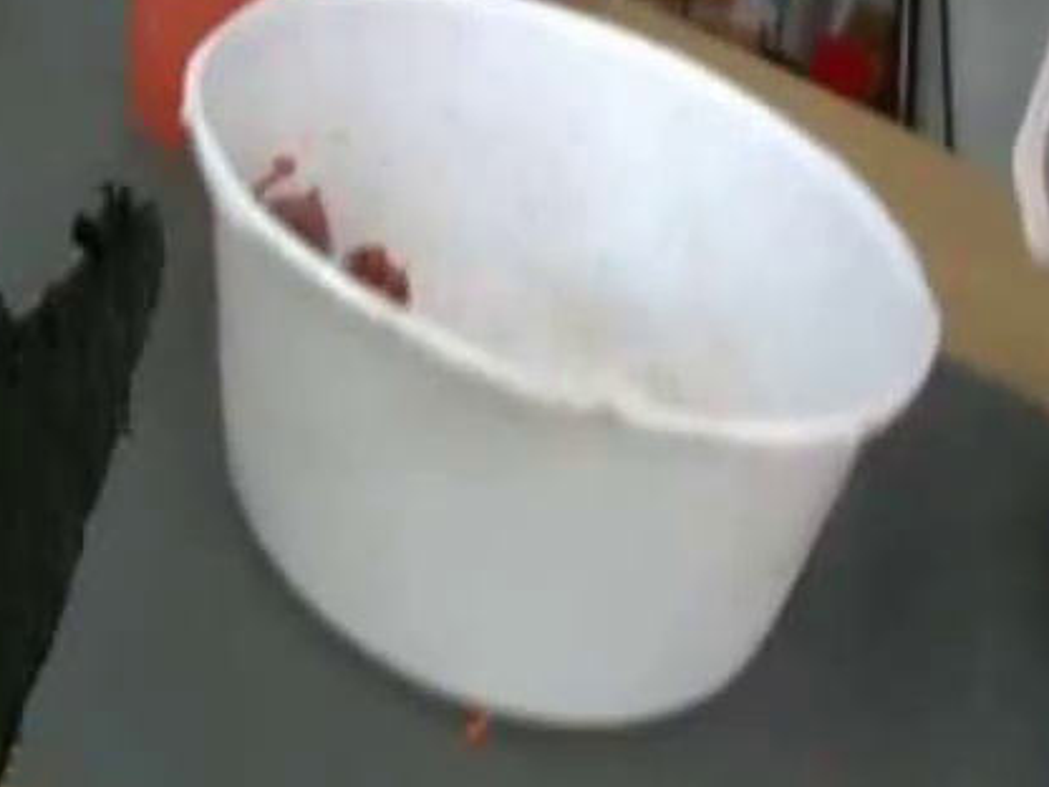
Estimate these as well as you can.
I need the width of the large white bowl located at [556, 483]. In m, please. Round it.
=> It's about 0.19 m across.
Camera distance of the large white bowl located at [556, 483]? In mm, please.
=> The camera is 296 mm from the large white bowl located at [556, 483].
